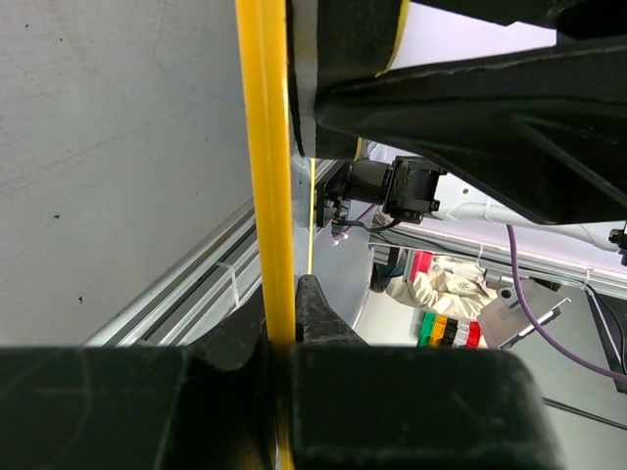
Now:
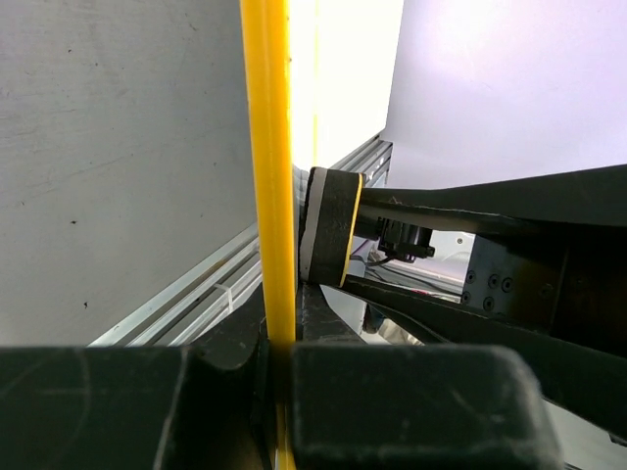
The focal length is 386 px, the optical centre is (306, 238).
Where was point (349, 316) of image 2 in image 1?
[354, 281]
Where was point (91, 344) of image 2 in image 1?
[90, 341]
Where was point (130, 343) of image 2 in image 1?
[131, 332]
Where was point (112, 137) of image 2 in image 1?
[89, 121]
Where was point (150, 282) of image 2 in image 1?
[147, 269]
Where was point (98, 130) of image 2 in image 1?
[72, 115]
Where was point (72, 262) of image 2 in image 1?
[60, 258]
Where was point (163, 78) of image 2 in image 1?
[140, 50]
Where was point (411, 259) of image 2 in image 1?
[418, 219]
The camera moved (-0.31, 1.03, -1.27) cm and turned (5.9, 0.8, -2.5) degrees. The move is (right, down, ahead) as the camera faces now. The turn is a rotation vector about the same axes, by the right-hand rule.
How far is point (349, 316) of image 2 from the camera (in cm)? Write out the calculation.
Match in image 1: (354, 281)
Lens distortion: small
With the camera's turn undone = (354, 281) rotated by (-5.9, -0.8, 2.5) degrees = (346, 324)
Shift in y = 324 - 316 = 8 px, too small to triangulate
Depth ≈ 85.5 cm
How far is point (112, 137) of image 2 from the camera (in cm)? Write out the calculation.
Match in image 1: (89, 121)
Lens distortion: small
With the camera's turn undone = (89, 121) rotated by (-5.9, -0.8, 2.5) degrees = (92, 153)
Shift in x = 92 - 112 = -20 px
Pixels from centre = 92 - 306 = -214 px
Depth = (focal length · move right - pixels from centre · move ahead) / shift = (386 · (-0.31) - (-214) · (-1.27)) / (-20) = (-119.66 - 271.78) / (-20) = -391.44 / (-20) = 19.6 cm
